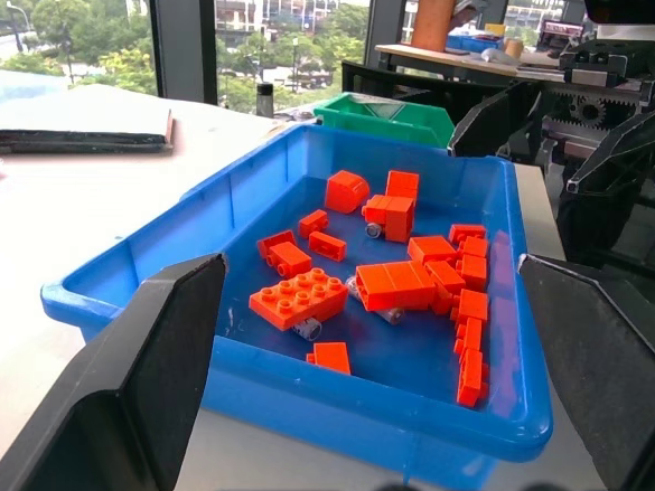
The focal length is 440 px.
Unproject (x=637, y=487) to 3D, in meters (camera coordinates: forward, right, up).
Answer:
(0.062, 0.045, -0.035)

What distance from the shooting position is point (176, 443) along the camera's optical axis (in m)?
0.073

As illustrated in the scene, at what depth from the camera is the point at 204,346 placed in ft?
0.291

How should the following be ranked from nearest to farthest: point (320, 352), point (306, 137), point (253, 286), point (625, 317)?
point (625, 317), point (320, 352), point (253, 286), point (306, 137)

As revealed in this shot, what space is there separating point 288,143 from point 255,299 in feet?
0.769

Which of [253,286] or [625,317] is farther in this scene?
[253,286]

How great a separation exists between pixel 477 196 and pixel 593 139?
0.760 feet

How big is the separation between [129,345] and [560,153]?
21.6cm

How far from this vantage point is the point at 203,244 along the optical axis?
0.317m

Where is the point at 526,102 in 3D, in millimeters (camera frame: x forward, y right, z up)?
(231, 106, 76)

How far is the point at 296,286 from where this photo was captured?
0.282 meters

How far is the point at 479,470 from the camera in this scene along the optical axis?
17.7 centimetres

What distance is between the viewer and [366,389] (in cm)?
17.2

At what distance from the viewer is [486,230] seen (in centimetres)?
38.9

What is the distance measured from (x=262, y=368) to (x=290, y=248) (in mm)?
159

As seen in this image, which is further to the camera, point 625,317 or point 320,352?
point 320,352

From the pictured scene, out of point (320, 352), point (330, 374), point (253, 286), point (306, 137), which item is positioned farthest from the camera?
point (306, 137)

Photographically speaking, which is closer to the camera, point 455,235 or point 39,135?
point 455,235

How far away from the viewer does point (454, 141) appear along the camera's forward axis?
0.736ft

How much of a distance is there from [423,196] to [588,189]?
1.003 ft

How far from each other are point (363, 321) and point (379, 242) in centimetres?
11.0

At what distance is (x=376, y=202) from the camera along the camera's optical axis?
39.4 centimetres

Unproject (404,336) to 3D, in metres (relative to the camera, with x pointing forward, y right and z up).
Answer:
(0.280, 0.049, -0.058)
